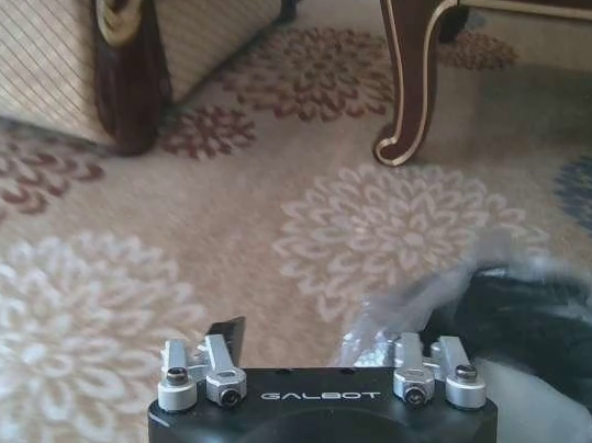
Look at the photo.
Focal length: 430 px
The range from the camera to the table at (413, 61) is 0.725 m.
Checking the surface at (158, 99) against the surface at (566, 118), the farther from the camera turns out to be the surface at (566, 118).
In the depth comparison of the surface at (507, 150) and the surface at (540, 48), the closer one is the surface at (507, 150).
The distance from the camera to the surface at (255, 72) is 1.157 m.
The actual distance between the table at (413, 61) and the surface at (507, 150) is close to 0.335 m.
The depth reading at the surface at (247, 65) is 1.194 m.
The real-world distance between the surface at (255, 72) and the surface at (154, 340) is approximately 0.814 m.
